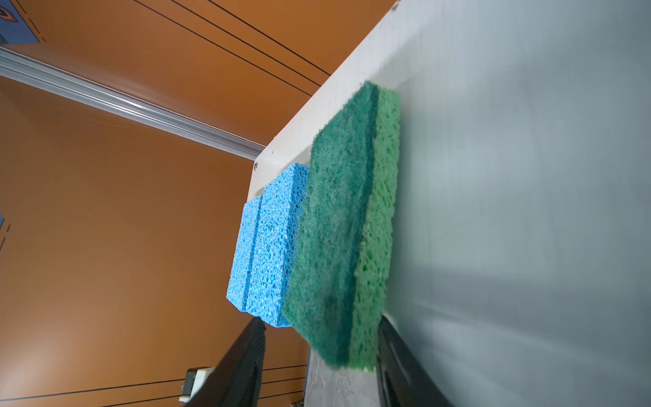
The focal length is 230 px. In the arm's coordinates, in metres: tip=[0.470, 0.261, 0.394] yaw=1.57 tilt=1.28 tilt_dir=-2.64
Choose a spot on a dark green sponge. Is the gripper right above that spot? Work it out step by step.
Dark green sponge: pixel (333, 308)
Spot straight below the gripper: (327, 327)
Gap right in the picture: about 0.004 m
Gap up in the picture: about 0.006 m
Picture right, in the arm's axes = (cos(yaw), sin(yaw)) = (cos(1.57), sin(1.57)) = (0.001, 1.000)
Picture up, in the arm's axes = (-sin(yaw), cos(yaw)) = (-1.000, 0.001)
Move = gap right * picture right + gap up * picture up = 0.004 * (0.001, 1.000) + 0.006 * (-1.000, 0.001) = (-0.006, 0.004) m
New position = tip + move = (0.470, 0.261) + (-0.006, 0.004) = (0.464, 0.265) m
Length of the move = sqrt((-0.006)^2 + 0.004^2) = 0.007 m
Lined up (within 0.02 m)? 0.007 < 0.02, so yes
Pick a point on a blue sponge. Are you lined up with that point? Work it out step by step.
Blue sponge: pixel (283, 195)
Spot straight below the gripper: (327, 327)
Gap right in the picture: about -0.074 m
Gap up in the picture: about 0.099 m
Picture right, in the arm's axes = (cos(yaw), sin(yaw)) = (cos(1.57), sin(1.57)) = (0.001, 1.000)
Picture up, in the arm's axes = (-sin(yaw), cos(yaw)) = (-1.000, 0.001)
Move = gap right * picture right + gap up * picture up = -0.074 * (0.001, 1.000) + 0.099 * (-1.000, 0.001) = (-0.099, -0.074) m
New position = tip + move = (0.470, 0.261) + (-0.099, -0.074) = (0.371, 0.187) m
Length of the move = sqrt((-0.099)^2 + (-0.074)^2) = 0.124 m
Lined up (within 0.02 m)? 0.124 >= 0.02, so no
